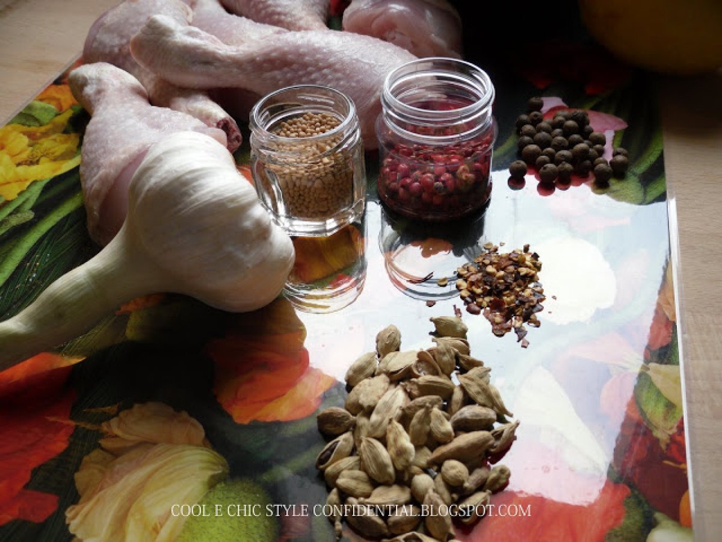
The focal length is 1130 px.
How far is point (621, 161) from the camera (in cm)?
47.3
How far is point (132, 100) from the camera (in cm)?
48.5
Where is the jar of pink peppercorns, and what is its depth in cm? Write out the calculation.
Pixel: (435, 138)
Opposite edges: (431, 220), (440, 58)
Span in the image = √((440 − 431)² + (220 − 58)²) = 162 px
True span ≈ 6.6 cm
Depth = focal length × true span / span in the image = 1130 × 6.6 / 162 = 46.0 cm
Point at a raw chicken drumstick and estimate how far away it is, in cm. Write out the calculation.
Pixel: (271, 62)
Opposite edges: (130, 47), (412, 58)
Span in the image = √((412 − 130)² + (58 − 47)²) = 282 px
True span ≈ 12.3 cm
Depth = focal length × true span / span in the image = 1130 × 12.3 / 282 = 49.3 cm
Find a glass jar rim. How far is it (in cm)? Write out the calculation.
Pixel: (437, 115)
Opposite edges: (381, 100), (494, 94)
Span in the image = √((494 − 381)² + (100 − 94)²) = 113 px
True span ≈ 4.6 cm
Depth = focal length × true span / span in the image = 1130 × 4.6 / 113 = 46.0 cm
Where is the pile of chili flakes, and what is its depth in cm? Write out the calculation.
Pixel: (503, 289)
Opposite edges: (479, 254), (528, 344)
Span in the image = √((528 − 479)² + (344 − 254)²) = 102 px
True span ≈ 3.9 cm
Depth = focal length × true span / span in the image = 1130 × 3.9 / 102 = 43.2 cm
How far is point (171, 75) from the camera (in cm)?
49.6
